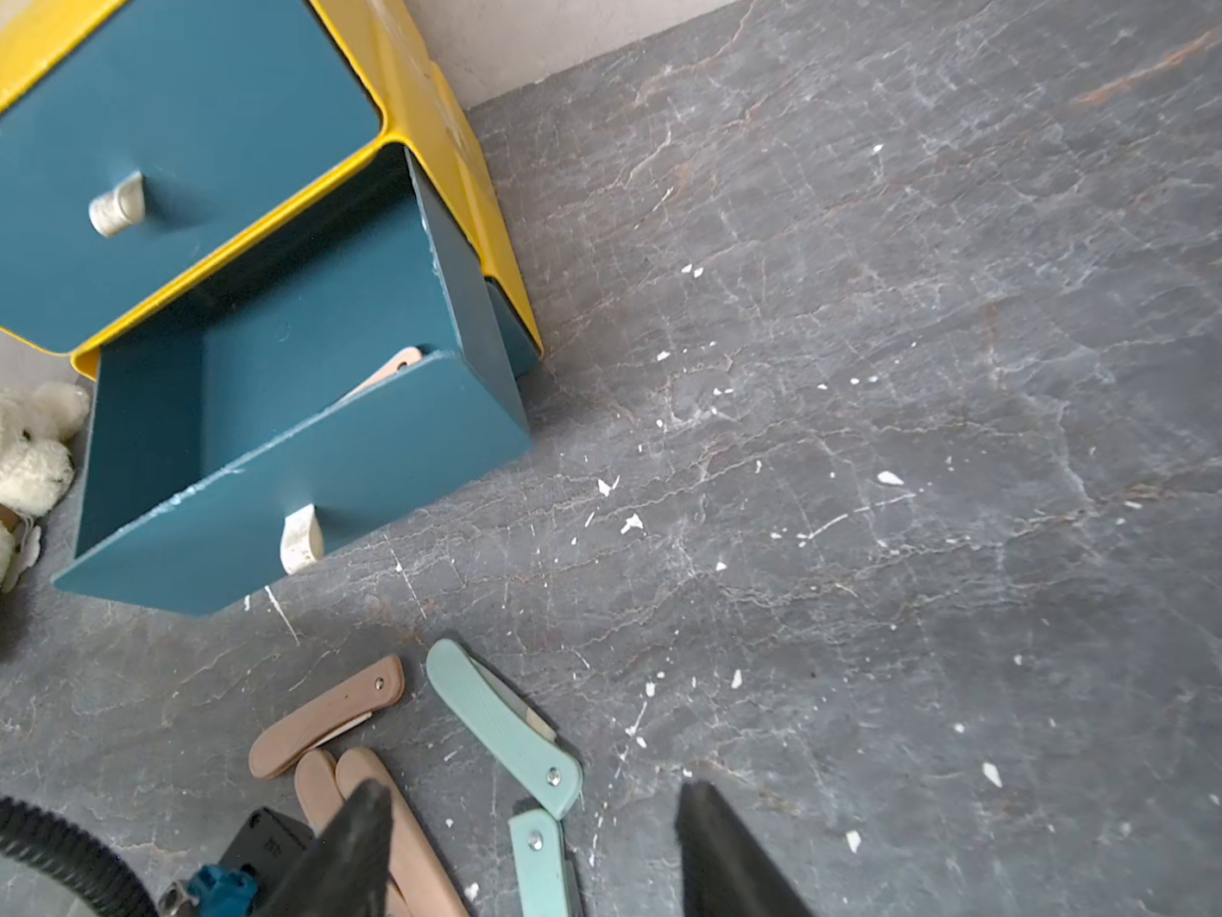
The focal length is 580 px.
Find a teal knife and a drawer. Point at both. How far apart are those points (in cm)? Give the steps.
Teal knife: at (488, 705), depth ≈ 27.4 cm
Drawer: at (211, 93), depth ≈ 19.5 cm
Gap across the image ≈ 23.7 cm
Depth gap = 27.4 - 19.5 = 7.9 cm
Straight-line distance = √(gap across the image² + depth gap²) = √(23.7² + 7.9²) = 25.0 cm
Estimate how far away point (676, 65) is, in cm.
39.7
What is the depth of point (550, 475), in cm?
31.6
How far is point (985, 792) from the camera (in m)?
0.20
